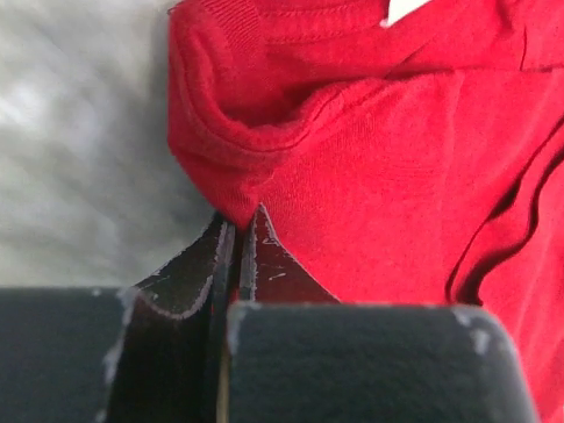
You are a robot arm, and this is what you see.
Question: In this image, is the red cloth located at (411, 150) less than 4 cm from the tips of the fingers? Yes or no?
Answer: no

